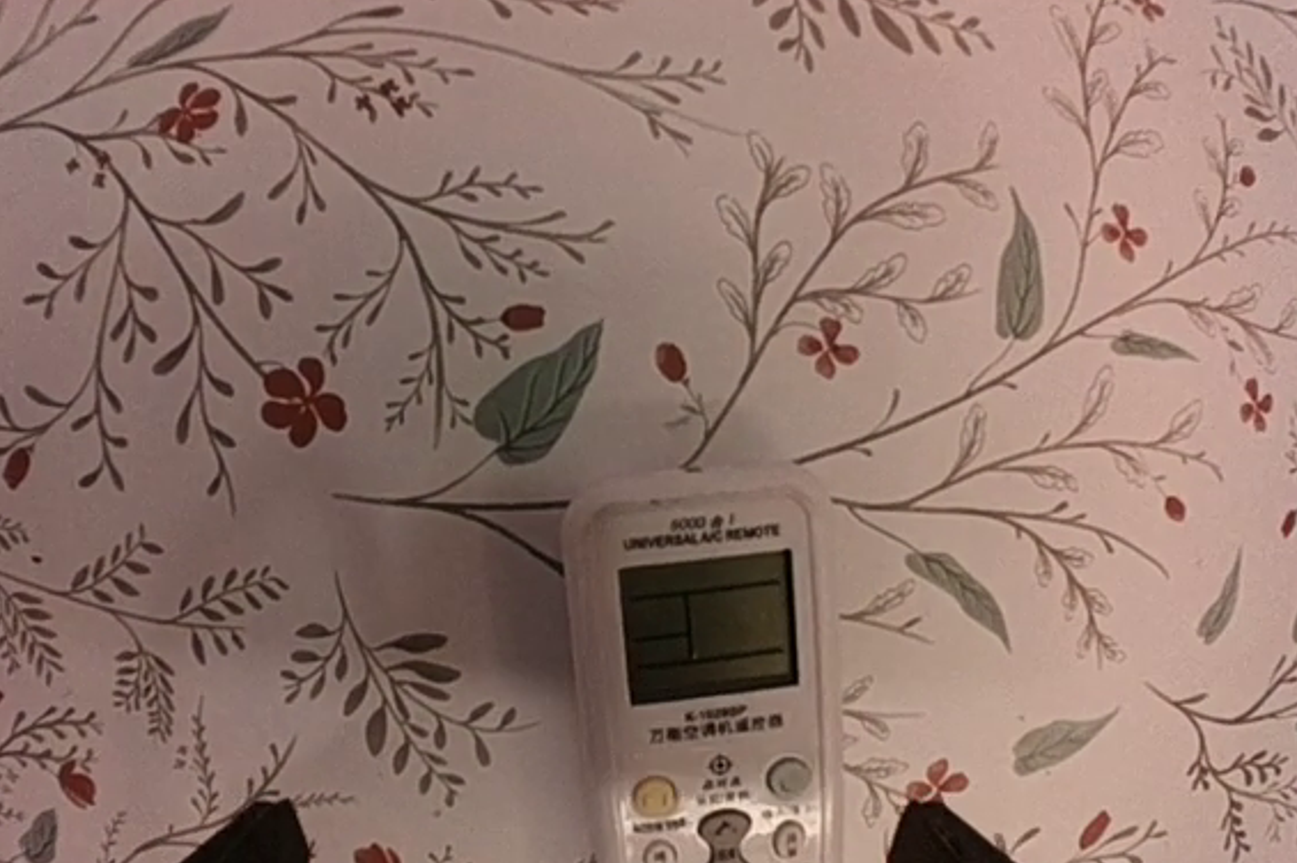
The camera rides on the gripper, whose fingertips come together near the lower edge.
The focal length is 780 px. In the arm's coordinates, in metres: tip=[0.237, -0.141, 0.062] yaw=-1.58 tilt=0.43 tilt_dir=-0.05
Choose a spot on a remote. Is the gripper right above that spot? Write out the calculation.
Remote: pixel (701, 574)
Going straight down, the gripper lands at: (593, 742)
Gap right in the picture ≈ 0.019 m
Gap up in the picture ≈ 0.031 m
Picture right, in the arm's axes = (cos(yaw), sin(yaw)) = (cos(-1.58), sin(-1.58)) = (-0.009, -1.000)
Picture up, in the arm's axes = (-sin(yaw), cos(yaw)) = (1.000, -0.009)
Move = gap right × picture right + gap up × picture up = 0.019 × (-0.009, -1.000) + 0.031 × (1.000, -0.009) = (0.031, -0.019) m
Goal = tip + move = (0.237, -0.141) + (0.031, -0.019) = (0.268, -0.160) m
Distance to move = √(0.031² + (-0.019)²) = 0.036 m
Lined up (within 0.02 m)? 0.036 ≥ 0.02, so no
